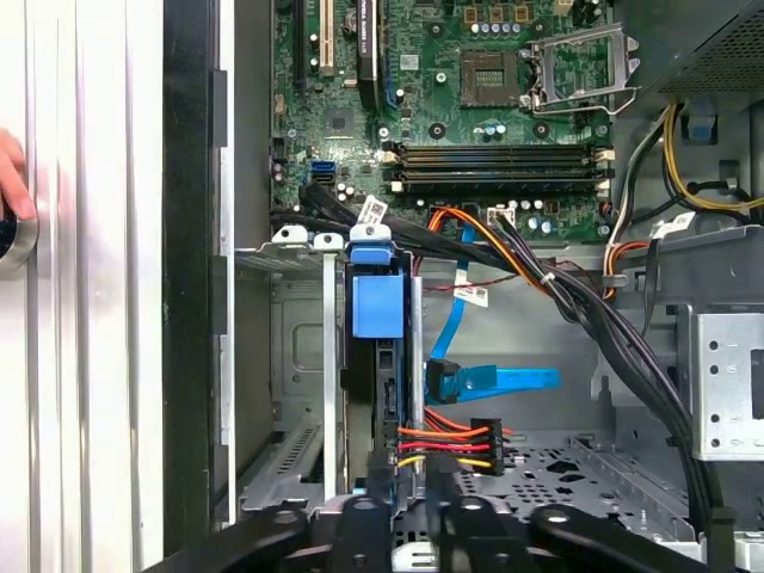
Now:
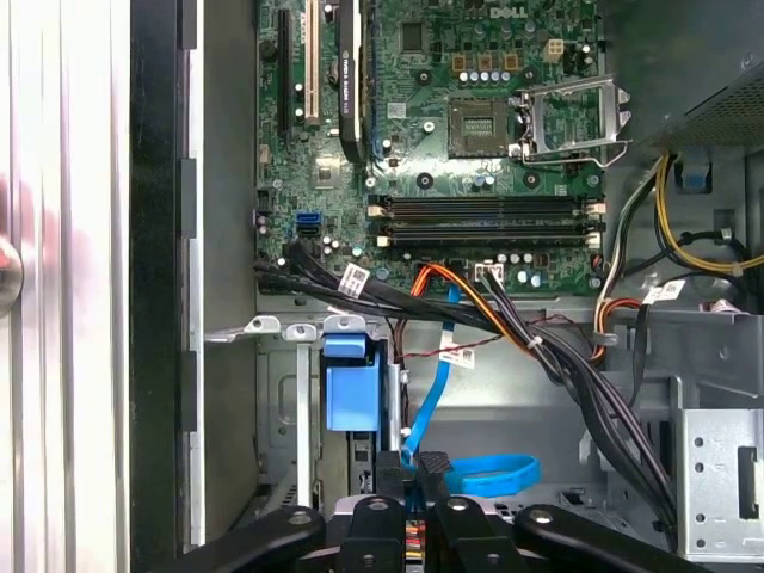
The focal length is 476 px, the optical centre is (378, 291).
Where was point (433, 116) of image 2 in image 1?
[445, 67]
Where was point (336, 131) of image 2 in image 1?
[350, 81]
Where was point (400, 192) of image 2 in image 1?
[413, 142]
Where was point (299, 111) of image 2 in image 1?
[313, 61]
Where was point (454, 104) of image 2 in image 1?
[465, 56]
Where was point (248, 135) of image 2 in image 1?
[264, 86]
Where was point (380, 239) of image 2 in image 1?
[394, 184]
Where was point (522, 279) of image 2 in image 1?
[532, 226]
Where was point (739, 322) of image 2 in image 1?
[751, 235]
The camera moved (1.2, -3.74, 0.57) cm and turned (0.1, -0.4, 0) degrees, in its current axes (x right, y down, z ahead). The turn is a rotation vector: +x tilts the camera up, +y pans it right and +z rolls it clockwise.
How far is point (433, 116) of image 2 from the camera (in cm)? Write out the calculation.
Match in image 1: (445, 67)
Lens distortion: small
Without the rotation = (445, 67) rotated by (-0.1, 0.4, 0) degrees = (448, 68)
Parallax in y = 68 - 116 = -48 px
Pixels from centre = 68 - 291 = -223 px
Depth = (focal length * move down - pixels from centre * move ahead) / parallax = (476 * (-3.74) - (-223) * 0.57) / (-48) = (-1780.24 - (-127.11)) / (-48) = -1653.13 / (-48) = 34.4 cm
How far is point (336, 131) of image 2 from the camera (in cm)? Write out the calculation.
Match in image 1: (350, 81)
Lens distortion: small
Without the rotation = (350, 81) rotated by (-0.1, 0.4, 0) degrees = (353, 82)
Parallax in y = 82 - 131 = -49 px
Pixels from centre = 82 - 291 = -209 px
Depth = (focal length * move down - pixels from centre * move ahead) / parallax = (476 * (-3.74) - (-209) * 0.57) / (-49) = (-1780.24 - (-119.13)) / (-49) = -1661.11 / (-49) = 33.9 cm
